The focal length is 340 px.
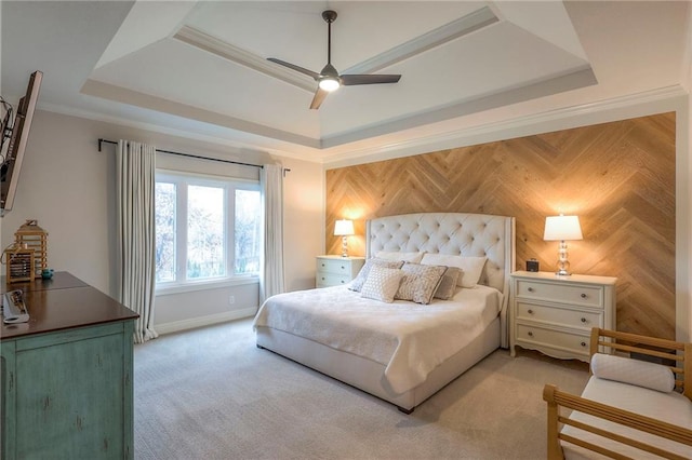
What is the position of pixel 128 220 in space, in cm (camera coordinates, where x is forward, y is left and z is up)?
(387, 248, 10)

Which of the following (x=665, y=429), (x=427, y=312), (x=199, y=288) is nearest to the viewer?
(x=665, y=429)

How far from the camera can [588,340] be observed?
303 cm

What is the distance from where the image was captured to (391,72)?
3.63m

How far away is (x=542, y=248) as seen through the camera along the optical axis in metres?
3.72

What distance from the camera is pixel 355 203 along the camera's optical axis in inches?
217

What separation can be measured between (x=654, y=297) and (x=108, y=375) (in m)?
4.18

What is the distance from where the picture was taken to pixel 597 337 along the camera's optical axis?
2.29 meters

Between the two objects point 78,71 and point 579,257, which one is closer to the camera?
point 78,71

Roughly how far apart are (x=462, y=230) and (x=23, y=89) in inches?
181

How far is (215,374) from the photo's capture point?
10.3 ft

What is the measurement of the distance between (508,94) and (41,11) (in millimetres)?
3708

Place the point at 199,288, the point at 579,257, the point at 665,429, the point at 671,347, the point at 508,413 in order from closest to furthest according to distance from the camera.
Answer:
the point at 665,429, the point at 671,347, the point at 508,413, the point at 579,257, the point at 199,288

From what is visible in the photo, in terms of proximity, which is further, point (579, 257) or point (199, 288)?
point (199, 288)

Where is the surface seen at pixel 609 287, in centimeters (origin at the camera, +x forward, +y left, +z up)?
(294, -227, -50)

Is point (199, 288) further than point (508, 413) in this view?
Yes

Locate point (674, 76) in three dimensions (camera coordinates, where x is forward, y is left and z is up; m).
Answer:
(2.75, -2.65, 1.25)

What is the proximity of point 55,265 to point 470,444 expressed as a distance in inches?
163

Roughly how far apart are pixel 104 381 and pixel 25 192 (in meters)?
2.93

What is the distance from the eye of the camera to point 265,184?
5074mm

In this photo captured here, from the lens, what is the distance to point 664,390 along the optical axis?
190 cm

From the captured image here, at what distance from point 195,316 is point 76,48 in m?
3.31

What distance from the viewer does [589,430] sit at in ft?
4.68
